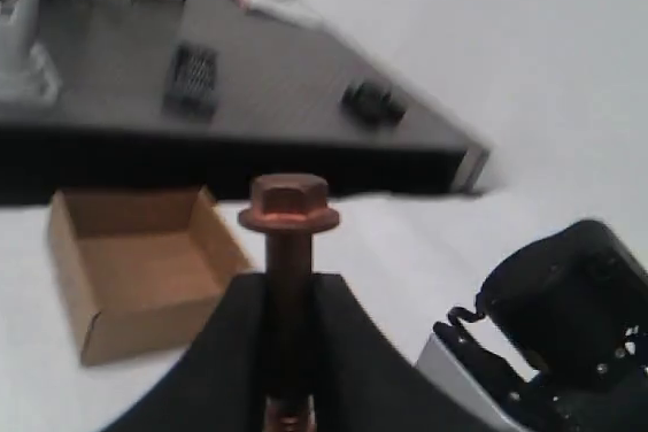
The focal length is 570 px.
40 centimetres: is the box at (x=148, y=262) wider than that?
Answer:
Nope.
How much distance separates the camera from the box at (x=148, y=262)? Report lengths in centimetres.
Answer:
Looking through the camera, the box at (x=148, y=262) is about 52.6 centimetres away.
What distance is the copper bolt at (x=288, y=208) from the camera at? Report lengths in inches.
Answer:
The camera is separated from the copper bolt at (x=288, y=208) by 4.2 inches.
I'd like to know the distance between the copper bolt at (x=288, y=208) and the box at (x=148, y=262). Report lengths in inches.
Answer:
As the crow flies, the copper bolt at (x=288, y=208) to the box at (x=148, y=262) is 17.5 inches.
